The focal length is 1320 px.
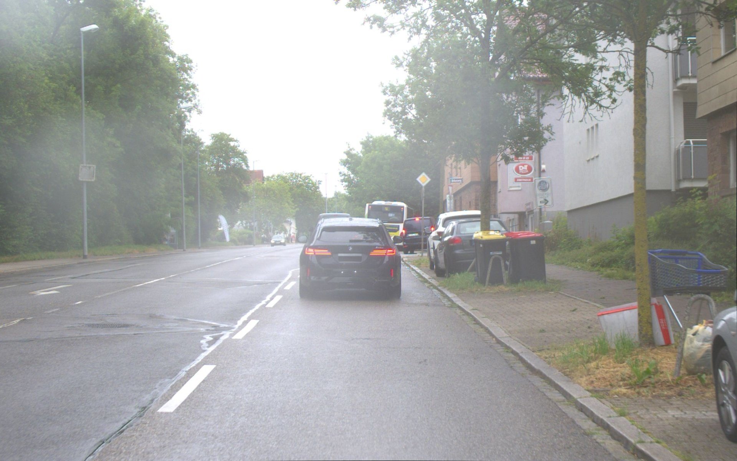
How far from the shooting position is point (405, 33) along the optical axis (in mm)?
27997

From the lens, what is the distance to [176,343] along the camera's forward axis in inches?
629

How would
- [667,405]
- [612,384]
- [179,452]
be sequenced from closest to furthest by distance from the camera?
[179,452], [667,405], [612,384]

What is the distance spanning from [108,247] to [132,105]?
876 centimetres

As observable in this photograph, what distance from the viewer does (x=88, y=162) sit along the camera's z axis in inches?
2375

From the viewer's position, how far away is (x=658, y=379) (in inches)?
429

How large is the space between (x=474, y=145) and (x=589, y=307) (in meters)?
7.70

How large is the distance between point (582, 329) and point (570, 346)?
2651 mm

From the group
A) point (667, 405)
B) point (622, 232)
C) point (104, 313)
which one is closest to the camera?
point (667, 405)

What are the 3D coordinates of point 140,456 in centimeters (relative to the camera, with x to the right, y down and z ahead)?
(-143, 145, 834)

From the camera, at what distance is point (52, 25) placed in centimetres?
5829

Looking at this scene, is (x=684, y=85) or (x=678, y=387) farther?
(x=684, y=85)

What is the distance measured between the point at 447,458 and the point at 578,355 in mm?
5351

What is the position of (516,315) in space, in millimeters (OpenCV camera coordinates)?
(2301, 1363, 20062)

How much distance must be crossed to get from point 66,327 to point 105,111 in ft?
143

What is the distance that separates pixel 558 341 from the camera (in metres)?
15.7

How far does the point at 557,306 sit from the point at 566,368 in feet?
29.3

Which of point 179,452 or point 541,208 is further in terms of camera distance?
point 541,208

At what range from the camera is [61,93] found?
53.0 metres

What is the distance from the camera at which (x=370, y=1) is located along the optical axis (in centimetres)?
2984

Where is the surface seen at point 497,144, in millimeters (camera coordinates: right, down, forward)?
(2795, -1721, 27988)

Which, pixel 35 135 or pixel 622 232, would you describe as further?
pixel 35 135

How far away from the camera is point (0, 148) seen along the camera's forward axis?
4861cm
